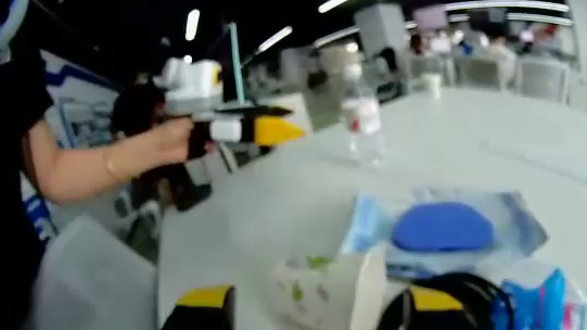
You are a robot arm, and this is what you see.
1. Ignoring left and right, is the paper cup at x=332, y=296 up or down from the bottle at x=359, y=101 in the picture?
down
2. Imagine the robot picked up the paper cup and placed it at the bottle. Would it have moved the object closer to the camera or farther from the camera?
farther
3. Is the bottle less broad than 4 cm? True or false?
false
